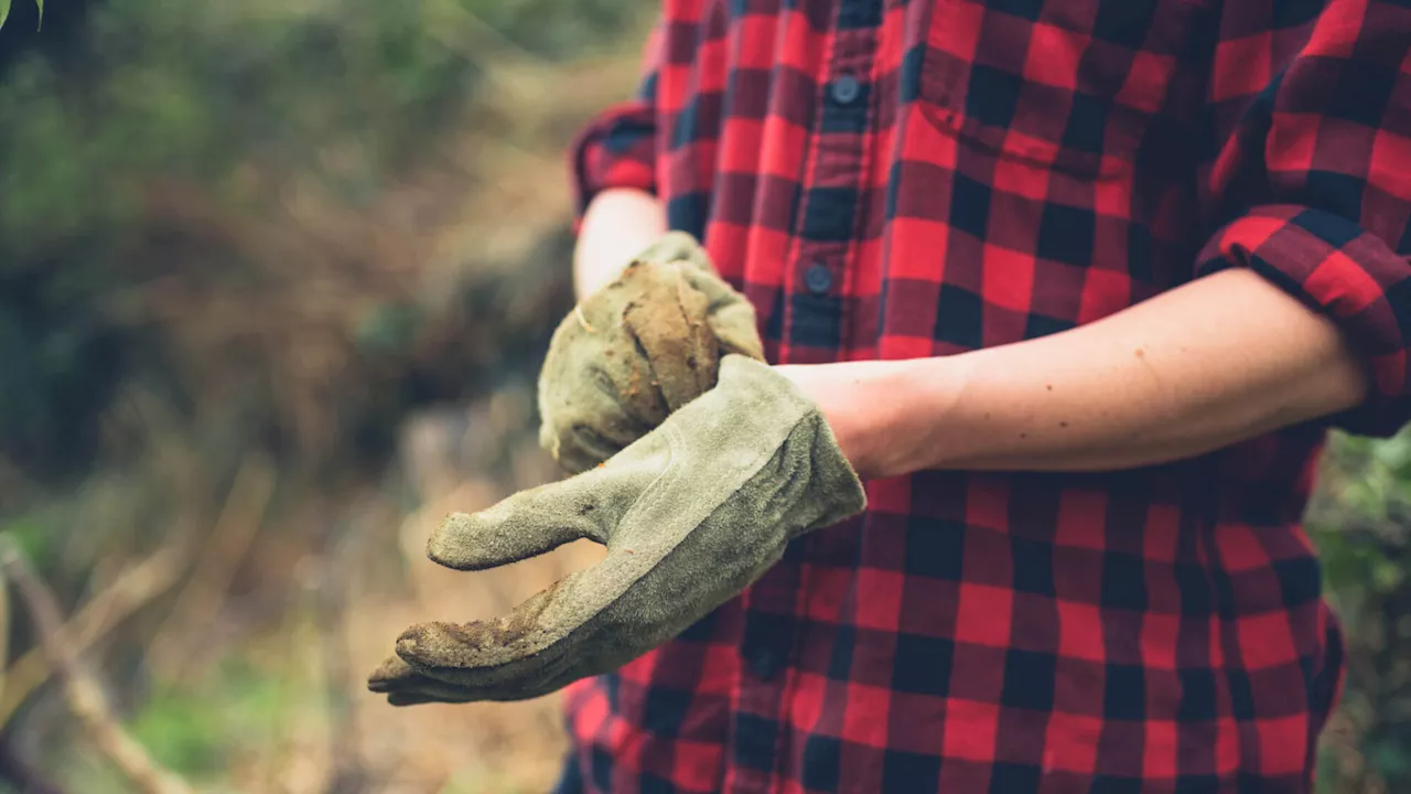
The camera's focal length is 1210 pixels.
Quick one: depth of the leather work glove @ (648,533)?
about 19.3 inches
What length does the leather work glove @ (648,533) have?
about 8.4 inches
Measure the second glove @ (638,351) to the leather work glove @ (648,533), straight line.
about 4.2 inches
